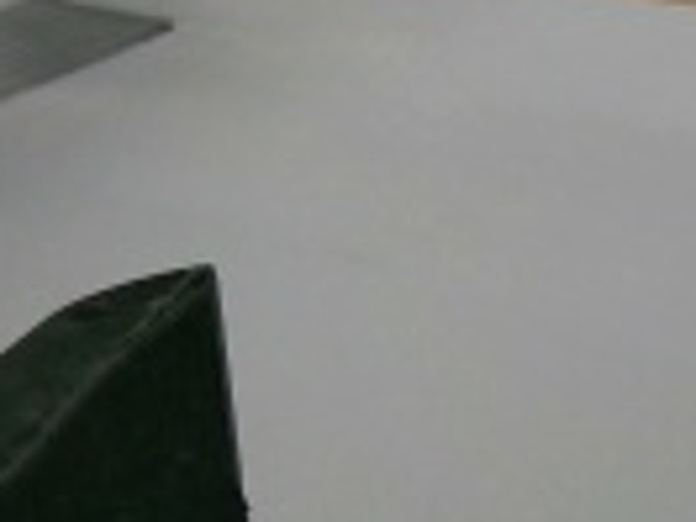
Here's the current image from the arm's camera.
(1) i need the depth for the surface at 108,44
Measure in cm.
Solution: Maybe 49.7 cm.
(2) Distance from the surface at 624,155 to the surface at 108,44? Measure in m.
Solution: 0.235 m or so.
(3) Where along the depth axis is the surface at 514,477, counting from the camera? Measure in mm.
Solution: Around 238 mm.
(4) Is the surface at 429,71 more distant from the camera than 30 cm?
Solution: yes
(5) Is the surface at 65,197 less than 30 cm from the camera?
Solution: no
